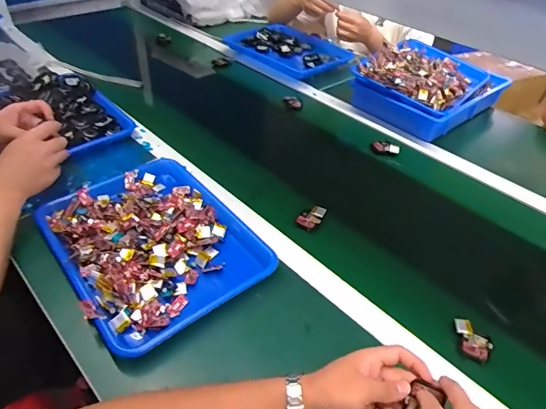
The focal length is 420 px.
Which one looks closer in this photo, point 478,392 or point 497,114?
point 478,392

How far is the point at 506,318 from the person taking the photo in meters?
1.168

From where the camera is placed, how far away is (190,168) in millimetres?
810

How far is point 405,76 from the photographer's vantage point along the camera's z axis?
0.922 metres

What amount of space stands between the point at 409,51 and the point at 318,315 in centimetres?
77.2

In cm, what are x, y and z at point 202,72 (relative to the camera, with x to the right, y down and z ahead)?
(-22.9, -43.1, 136.0)

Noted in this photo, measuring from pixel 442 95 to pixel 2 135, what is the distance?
851mm

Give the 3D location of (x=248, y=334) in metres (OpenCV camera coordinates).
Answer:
(-0.032, 0.167, 0.534)

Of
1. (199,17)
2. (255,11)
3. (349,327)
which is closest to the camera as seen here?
(349,327)

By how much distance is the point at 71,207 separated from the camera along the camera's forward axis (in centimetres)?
65.0

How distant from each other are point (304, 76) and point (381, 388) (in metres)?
0.815

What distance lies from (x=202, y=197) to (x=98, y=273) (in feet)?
0.666

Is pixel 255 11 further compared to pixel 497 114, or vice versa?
pixel 255 11

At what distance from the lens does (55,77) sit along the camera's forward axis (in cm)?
94.7

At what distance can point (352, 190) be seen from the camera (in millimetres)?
1182

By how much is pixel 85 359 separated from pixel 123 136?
0.424m

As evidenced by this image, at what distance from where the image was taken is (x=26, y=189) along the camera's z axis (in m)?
0.617

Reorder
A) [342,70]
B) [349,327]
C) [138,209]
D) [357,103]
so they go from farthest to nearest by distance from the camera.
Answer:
[342,70] > [357,103] > [138,209] > [349,327]

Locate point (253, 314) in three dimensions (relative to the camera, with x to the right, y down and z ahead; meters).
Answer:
(-0.025, 0.144, 0.547)

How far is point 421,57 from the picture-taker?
103.7 cm

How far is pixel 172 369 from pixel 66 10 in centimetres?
164.3

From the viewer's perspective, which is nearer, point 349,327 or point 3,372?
point 349,327

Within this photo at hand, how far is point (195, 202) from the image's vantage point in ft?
2.242
